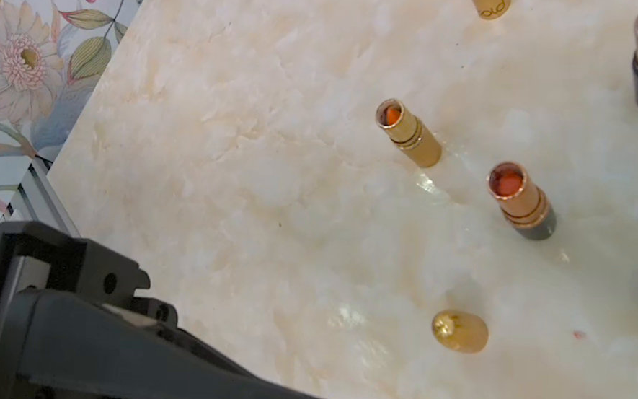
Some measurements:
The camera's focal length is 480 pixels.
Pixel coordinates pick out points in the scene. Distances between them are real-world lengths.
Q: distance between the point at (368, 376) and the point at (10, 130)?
53.8 centimeters.
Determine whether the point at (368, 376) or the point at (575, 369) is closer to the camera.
The point at (575, 369).
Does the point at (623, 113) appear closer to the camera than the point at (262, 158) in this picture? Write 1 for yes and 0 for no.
1
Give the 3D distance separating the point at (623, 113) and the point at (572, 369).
12.0 centimeters.
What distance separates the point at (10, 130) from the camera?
57.3 centimeters.
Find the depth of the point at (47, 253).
13.1 centimeters.
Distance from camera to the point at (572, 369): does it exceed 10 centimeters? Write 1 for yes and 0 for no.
1
